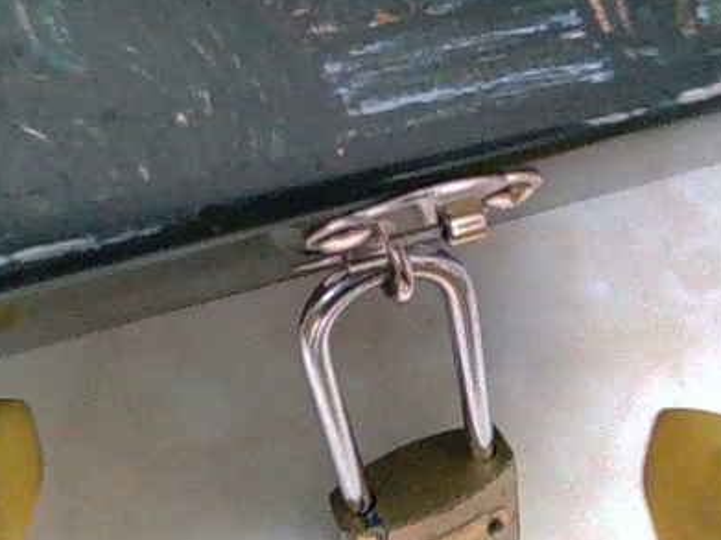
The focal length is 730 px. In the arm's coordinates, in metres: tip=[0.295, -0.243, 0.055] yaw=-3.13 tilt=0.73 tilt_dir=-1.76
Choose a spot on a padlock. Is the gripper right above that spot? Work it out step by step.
Padlock: at (428, 516)
Spot straight below the gripper: (332, 436)
Offset right in the image: about 0.016 m
Offset up in the image: about -0.012 m
Image right, in the arm's axes = (cos(yaw), sin(yaw)) = (cos(-3.13), sin(-3.13)) = (-1.000, -0.012)
Image up, in the arm's axes = (-sin(yaw), cos(yaw)) = (0.012, -1.000)
Move = offset right * image right + offset up * image up = 0.016 * (-1.000, -0.012) + (-0.012) * (0.012, -1.000) = (-0.016, 0.012) m
New position = tip + move = (0.295, -0.243) + (-0.016, 0.012) = (0.279, -0.231) m
Length of the move = sqrt((-0.016)^2 + 0.012^2) = 0.02000 m
Lined up (within 0.02 m)? 0.02000 >= 0.02, so no
